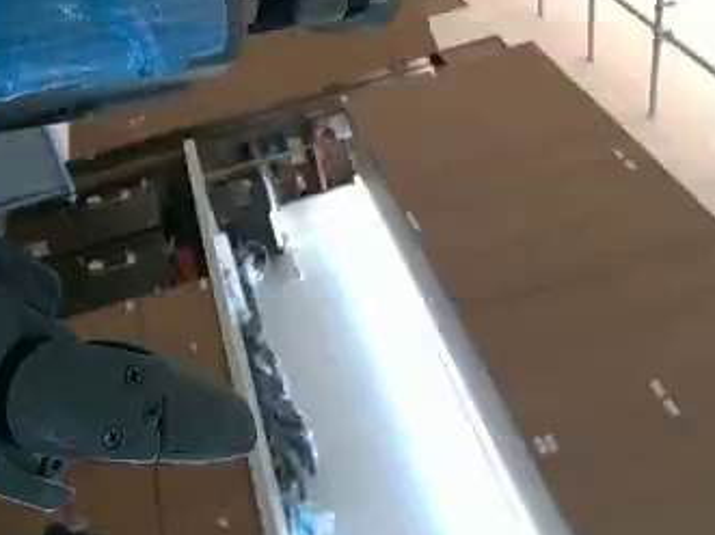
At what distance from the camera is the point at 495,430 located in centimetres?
243.5

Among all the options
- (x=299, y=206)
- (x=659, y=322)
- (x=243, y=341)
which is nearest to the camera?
(x=659, y=322)

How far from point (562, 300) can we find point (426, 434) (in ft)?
2.127

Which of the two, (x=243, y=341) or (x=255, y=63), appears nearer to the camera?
(x=243, y=341)

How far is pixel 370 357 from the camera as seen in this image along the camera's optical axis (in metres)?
3.117

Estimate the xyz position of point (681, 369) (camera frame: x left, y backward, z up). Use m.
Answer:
(-0.842, -2.361, -0.267)

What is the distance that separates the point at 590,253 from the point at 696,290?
315 mm

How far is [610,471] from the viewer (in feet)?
7.138

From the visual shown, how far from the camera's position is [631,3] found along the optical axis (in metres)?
3.657

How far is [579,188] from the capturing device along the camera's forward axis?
293.4cm

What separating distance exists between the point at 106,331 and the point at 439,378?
117.2 cm

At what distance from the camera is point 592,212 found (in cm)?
283.7

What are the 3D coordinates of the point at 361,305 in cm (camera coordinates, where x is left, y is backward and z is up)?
(-0.9, -329.9, -14.3)

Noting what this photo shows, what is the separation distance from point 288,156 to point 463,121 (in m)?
0.889

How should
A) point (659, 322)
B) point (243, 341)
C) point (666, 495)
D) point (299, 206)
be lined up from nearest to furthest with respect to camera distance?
point (666, 495) → point (659, 322) → point (243, 341) → point (299, 206)

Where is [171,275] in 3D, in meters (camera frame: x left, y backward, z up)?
(0.717, -3.212, -0.029)

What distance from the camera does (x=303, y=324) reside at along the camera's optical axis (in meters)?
3.262

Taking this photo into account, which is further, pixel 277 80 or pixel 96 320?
pixel 277 80

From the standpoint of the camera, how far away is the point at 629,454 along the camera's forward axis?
220.2 centimetres

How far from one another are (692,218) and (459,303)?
2.545 ft

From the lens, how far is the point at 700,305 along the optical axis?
8.233 ft

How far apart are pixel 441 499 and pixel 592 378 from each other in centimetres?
64.6

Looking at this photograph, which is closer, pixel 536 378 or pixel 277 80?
pixel 536 378
